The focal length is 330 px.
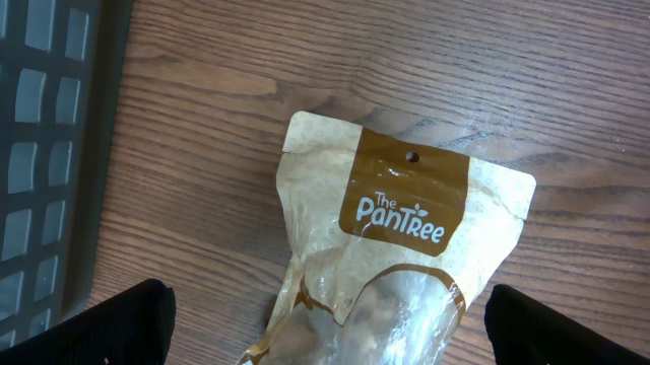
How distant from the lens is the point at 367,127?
214 millimetres

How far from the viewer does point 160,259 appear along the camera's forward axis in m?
0.246

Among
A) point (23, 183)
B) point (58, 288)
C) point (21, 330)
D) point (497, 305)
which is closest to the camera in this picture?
point (497, 305)

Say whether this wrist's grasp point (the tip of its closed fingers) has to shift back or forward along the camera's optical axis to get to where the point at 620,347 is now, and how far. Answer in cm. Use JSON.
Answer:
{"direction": "back", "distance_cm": 3.4}

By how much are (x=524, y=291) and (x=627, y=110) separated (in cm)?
12.5

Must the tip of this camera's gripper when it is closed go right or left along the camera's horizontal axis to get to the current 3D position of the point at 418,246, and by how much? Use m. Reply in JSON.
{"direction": "right", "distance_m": 0.054}

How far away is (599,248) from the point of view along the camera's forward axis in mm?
202

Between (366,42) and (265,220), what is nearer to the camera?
(366,42)

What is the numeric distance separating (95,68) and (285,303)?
19.5 centimetres

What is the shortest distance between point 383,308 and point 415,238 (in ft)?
0.157

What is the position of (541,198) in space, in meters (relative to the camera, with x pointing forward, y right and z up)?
(0.204, 0.134, -0.009)

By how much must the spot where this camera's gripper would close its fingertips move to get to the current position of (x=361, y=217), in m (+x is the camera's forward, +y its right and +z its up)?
(0.086, 0.020, 0.015)

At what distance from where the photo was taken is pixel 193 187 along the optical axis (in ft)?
0.773

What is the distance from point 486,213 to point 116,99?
260 millimetres

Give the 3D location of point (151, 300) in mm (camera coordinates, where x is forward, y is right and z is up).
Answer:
(88, -47, -32)

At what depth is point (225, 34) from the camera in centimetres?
22.0

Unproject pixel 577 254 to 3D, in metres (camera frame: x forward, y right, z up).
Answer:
(0.205, 0.158, -0.045)

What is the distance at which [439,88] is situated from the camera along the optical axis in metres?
0.205

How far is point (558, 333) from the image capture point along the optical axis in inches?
2.64

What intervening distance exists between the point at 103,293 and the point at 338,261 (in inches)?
7.96

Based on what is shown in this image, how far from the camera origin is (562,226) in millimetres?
204

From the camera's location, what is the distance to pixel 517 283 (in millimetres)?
212

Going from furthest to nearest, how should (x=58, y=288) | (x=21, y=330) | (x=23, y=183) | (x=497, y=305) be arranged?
1. (x=58, y=288)
2. (x=21, y=330)
3. (x=23, y=183)
4. (x=497, y=305)

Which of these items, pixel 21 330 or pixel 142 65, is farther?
pixel 142 65

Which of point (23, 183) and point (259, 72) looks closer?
point (23, 183)

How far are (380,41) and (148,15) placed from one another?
0.160 metres

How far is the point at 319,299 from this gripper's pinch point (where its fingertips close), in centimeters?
10.0
